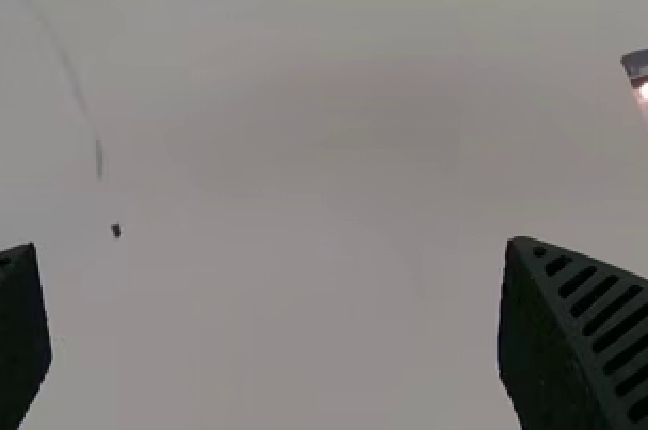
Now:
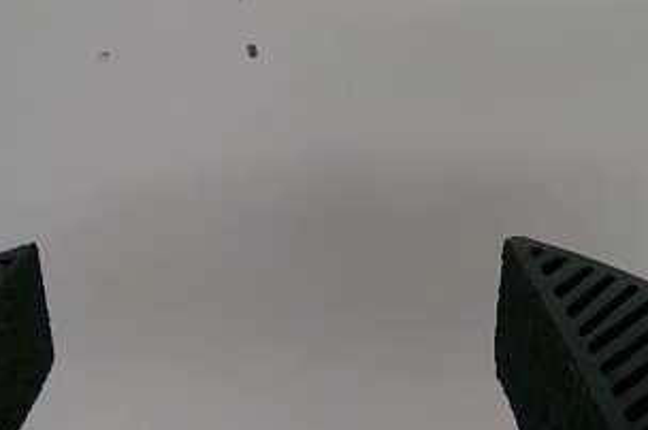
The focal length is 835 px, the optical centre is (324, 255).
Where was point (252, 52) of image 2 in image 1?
[117, 230]
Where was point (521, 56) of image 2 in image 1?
[368, 197]
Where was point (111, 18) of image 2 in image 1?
out of view
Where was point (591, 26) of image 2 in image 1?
[431, 157]
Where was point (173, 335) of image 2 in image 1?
out of view
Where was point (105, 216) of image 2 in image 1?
out of view
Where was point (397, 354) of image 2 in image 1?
out of view
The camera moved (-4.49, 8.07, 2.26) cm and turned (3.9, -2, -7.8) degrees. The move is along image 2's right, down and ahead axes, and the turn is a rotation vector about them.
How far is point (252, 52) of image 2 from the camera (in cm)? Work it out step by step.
In image 1: (117, 230)
Lens distortion: small
Without the rotation = (117, 230) rotated by (-3.9, 2, 7.8) degrees = (149, 261)
Shift in y = 261 - 52 = 209 px
Pixels from centre = 261 - 255 = 6 px
Depth = (focal length * move down - pixels from centre * move ahead) / shift = (835 * 8.07 - 6 * 2.26) / 209 = (6738.45 - 13.56) / 209 = 6724.89 / 209 = 32.2 cm
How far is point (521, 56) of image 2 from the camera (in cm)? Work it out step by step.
In image 1: (368, 197)
Lens distortion: small
Without the rotation = (368, 197) rotated by (-3.9, 2, 7.8) degrees = (401, 262)
Shift in y = 262 - 56 = 206 px
Pixels from centre = 262 - 255 = 7 px
Depth = (focal length * move down - pixels from centre * move ahead) / shift = (835 * 8.07 - 7 * 2.26) / 206 = (6738.45 - 15.82) / 206 = 6722.63 / 206 = 32.6 cm
